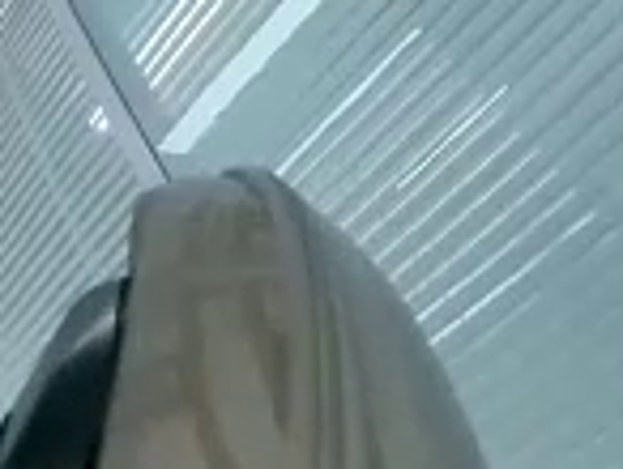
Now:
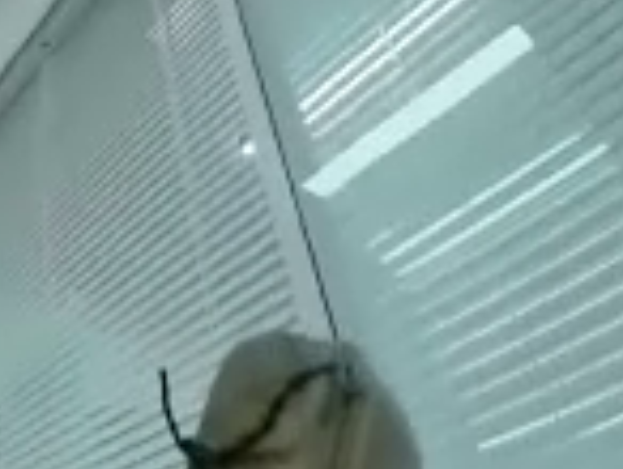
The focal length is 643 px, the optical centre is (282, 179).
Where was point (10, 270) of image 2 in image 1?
out of view
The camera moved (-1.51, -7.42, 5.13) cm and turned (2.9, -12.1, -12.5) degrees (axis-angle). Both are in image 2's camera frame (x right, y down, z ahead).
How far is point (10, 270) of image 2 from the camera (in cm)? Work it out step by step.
Same point in image 1: out of view, so can't triangulate
Estimated depth ≈ 121.4 cm
